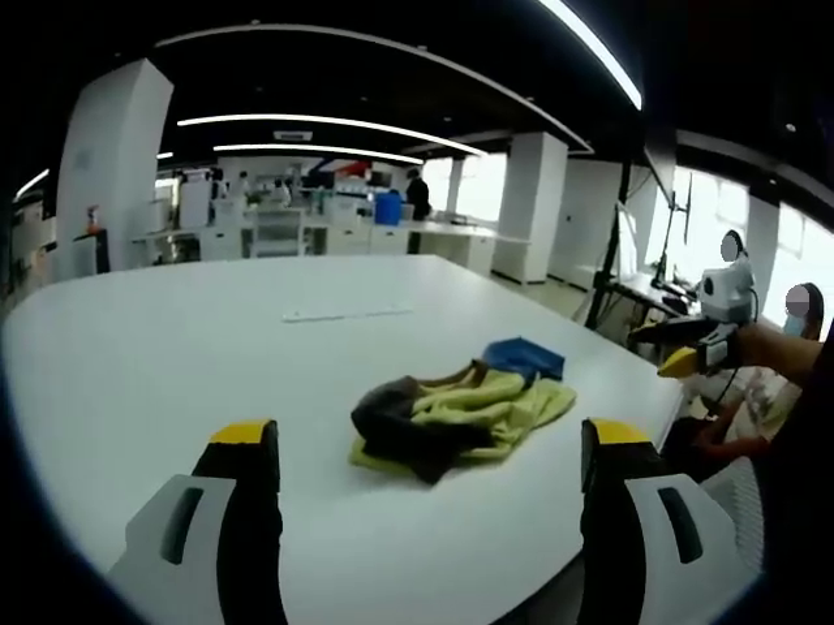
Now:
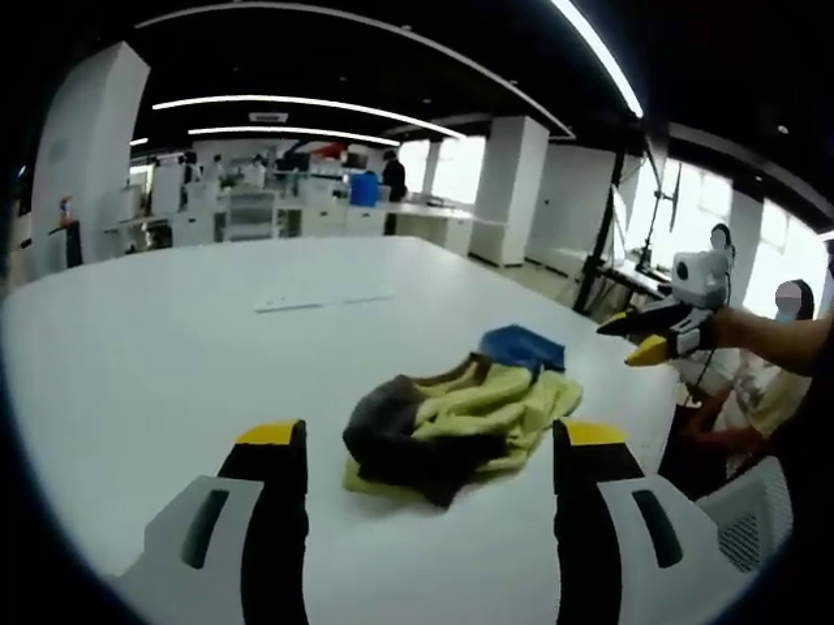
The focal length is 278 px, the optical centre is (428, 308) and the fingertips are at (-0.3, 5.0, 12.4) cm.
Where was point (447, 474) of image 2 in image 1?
[436, 455]
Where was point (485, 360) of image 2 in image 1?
[483, 366]
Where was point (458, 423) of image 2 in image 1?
[448, 414]
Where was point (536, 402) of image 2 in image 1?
[525, 404]
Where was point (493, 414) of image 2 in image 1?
[481, 410]
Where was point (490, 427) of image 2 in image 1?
[476, 419]
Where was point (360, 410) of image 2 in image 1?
[366, 400]
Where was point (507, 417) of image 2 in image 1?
[492, 412]
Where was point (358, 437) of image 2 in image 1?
[363, 417]
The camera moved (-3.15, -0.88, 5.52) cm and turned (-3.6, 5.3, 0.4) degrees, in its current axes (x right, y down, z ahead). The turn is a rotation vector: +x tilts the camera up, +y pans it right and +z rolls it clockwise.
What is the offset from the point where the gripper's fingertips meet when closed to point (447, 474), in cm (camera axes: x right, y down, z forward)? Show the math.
Same point in image 1: (436, 455)
Lens distortion: too large to triangulate
Depth ≈ 20.5 cm
Right of the camera ≈ 1.6 cm
Down from the camera ≈ 14.2 cm
Offset = (right, down, depth) − fingertips = (1.6, 14.2, 20.5) − (-0.3, 5.0, 12.4) = (1.9, 9.2, 8.1) cm
Is that point where the fingertips would close? no
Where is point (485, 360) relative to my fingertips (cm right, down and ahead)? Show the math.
Same point in image 1: (483, 366)
Lens distortion: small
Corrected for the turn = (483, 366) rotated by (3.6, -5.3, -0.4) degrees = (457, 347)
Disparity in x = 457 − 485 = -28 px
Pixels from centre = 457 − 428 = 29 px
Depth = (focal length × move right − pixels from centre × move ahead) / disparity = (278 × (-3.15) − 29 × 5.52) / (-28) = (-875.7 − 160.08) / (-28) = -1035.78 / (-28) = 37.0 cm
Right of the camera ≈ 7.8 cm
Down from the camera ≈ 7.1 cm
Offset = (right, down, depth) − fingertips = (7.8, 7.1, 37.0) − (-0.3, 5.0, 12.4) = (8.1, 2.1, 24.6) cm
Is that point where the fingertips would close? no
